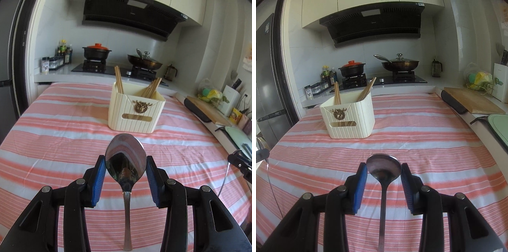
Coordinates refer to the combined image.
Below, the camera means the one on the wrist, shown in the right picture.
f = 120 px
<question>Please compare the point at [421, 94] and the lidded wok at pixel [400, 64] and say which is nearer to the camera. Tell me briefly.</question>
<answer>The point at [421, 94] is nearer the lens.</answer>
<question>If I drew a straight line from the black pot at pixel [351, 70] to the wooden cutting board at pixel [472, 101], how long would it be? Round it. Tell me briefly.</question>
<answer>Somewhere around 89 cm.</answer>
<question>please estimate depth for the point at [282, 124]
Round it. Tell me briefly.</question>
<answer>The depth is 86 cm.</answer>
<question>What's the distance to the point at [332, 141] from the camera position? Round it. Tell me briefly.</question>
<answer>Around 39 cm.</answer>
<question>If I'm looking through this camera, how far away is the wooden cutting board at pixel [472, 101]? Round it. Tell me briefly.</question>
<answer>It's 39 cm away.</answer>
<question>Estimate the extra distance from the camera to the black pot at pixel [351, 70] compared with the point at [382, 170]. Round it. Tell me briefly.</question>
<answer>That's about 78 cm.</answer>
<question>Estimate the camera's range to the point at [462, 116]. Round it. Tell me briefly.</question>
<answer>It's 39 cm away.</answer>
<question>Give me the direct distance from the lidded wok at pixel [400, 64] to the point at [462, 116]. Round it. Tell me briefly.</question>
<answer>About 62 cm apart.</answer>
